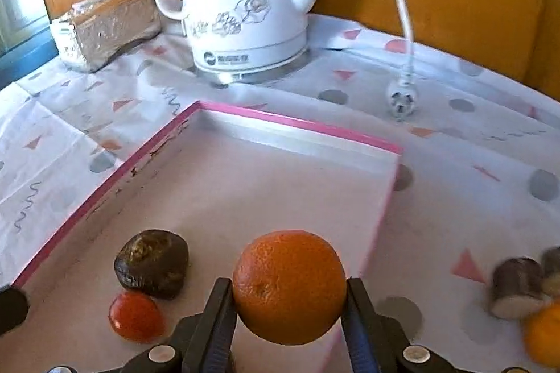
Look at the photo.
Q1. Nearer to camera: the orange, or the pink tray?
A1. The orange

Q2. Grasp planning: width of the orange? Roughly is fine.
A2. 4cm

